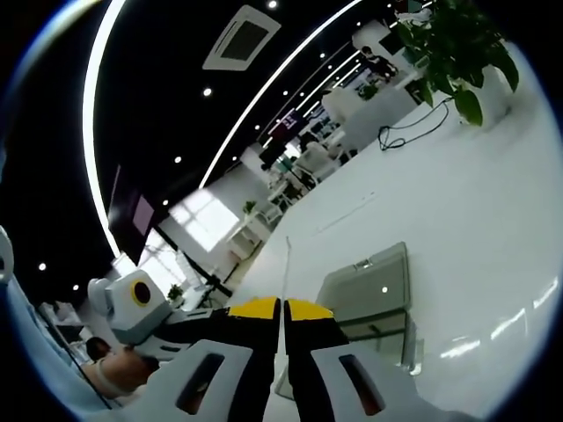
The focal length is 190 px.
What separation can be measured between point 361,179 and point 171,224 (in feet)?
17.30

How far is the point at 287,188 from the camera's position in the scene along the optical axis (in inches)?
165.06

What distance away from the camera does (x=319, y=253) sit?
1.645 ft

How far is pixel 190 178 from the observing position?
4813 millimetres

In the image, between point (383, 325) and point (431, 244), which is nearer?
point (383, 325)

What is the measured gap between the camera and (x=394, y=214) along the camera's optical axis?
0.35 metres

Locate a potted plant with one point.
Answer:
[457,53]

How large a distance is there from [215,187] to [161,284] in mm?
3282

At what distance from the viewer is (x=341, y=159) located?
212.5 cm

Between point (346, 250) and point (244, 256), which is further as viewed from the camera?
point (244, 256)

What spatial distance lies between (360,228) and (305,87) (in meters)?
5.85

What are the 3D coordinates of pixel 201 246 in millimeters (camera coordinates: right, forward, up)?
(-2222, 4791, -863)

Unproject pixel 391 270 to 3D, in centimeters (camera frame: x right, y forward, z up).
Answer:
(15.7, 22.5, -7.8)

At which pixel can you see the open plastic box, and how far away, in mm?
(369, 282), 244 mm

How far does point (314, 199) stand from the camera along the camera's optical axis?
1.00 meters

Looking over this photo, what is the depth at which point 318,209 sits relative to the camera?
2.692 feet

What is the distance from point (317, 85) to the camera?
461.4cm

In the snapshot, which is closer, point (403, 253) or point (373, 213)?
point (403, 253)

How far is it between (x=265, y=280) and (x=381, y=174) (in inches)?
21.79
